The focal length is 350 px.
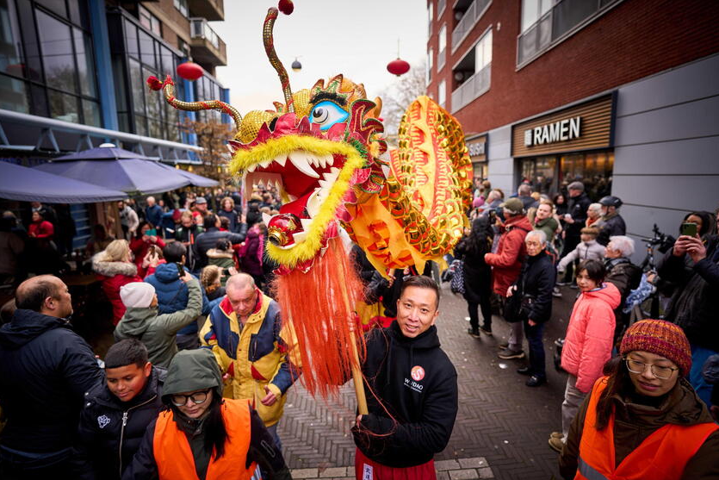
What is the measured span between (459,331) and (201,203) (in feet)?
19.8

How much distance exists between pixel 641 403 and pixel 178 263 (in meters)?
3.66

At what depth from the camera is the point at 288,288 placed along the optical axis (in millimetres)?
1451

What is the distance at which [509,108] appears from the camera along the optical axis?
479 inches

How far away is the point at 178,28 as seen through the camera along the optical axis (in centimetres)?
1828

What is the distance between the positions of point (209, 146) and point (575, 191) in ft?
47.8

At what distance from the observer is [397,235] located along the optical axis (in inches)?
92.7

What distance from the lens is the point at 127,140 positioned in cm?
897

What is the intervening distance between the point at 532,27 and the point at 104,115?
1362cm

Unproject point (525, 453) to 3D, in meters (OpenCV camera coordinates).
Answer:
(1.40, 1.79, 2.96)

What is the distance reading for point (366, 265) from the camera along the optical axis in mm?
2914

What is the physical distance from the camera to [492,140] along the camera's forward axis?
14020 millimetres

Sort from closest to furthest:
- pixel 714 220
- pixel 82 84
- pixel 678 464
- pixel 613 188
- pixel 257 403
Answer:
pixel 678 464 → pixel 257 403 → pixel 714 220 → pixel 613 188 → pixel 82 84

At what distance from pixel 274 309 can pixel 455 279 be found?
336cm

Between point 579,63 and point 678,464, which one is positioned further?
point 579,63

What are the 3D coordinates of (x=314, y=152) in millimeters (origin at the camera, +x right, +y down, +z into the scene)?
(-184, -361, 1446)

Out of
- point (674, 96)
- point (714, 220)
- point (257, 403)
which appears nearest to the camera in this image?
point (257, 403)

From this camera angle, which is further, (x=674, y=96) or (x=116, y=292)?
(x=674, y=96)

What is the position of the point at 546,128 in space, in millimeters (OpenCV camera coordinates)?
(5111, -3040, 9643)

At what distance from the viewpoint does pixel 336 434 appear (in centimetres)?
330

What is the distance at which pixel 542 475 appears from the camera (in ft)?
8.97

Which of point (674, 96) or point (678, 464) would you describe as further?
point (674, 96)

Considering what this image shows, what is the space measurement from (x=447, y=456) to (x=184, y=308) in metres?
2.60
